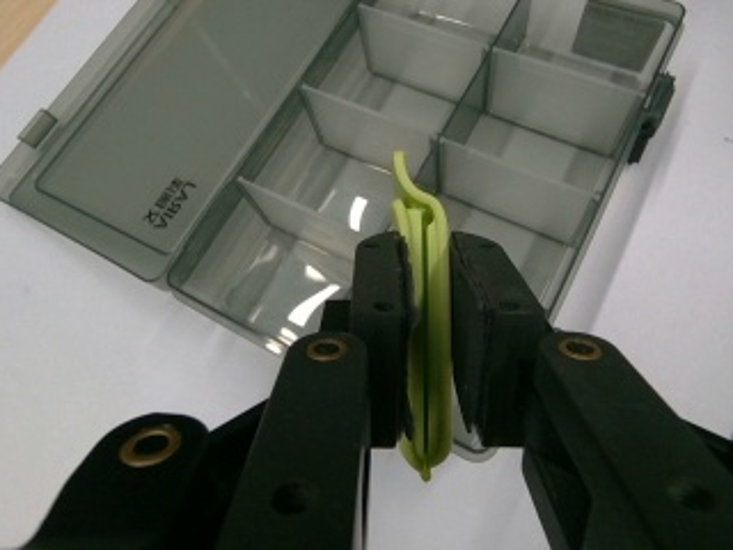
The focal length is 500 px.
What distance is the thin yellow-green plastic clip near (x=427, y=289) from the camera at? approx. 9.1 centimeters
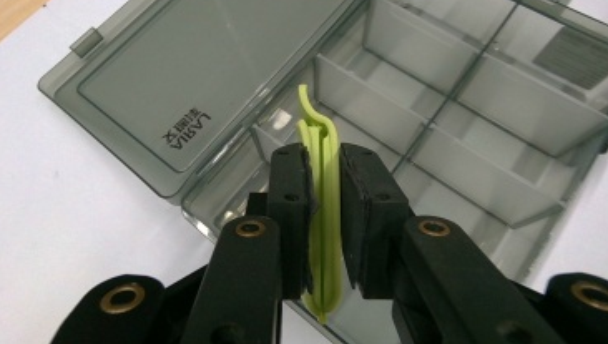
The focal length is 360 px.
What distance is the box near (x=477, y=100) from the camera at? approx. 19.9 centimeters
